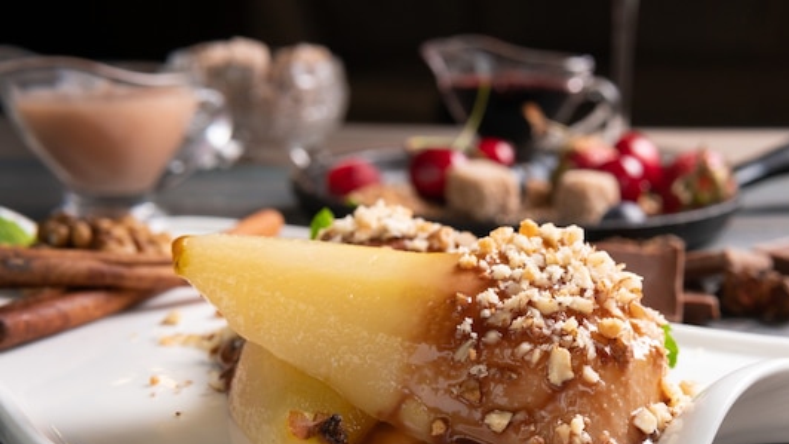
<question>From the poached pear dessert @ (454, 349), how far is the pear half @ (328, 306)?</question>
<answer>Approximately 28 mm</answer>
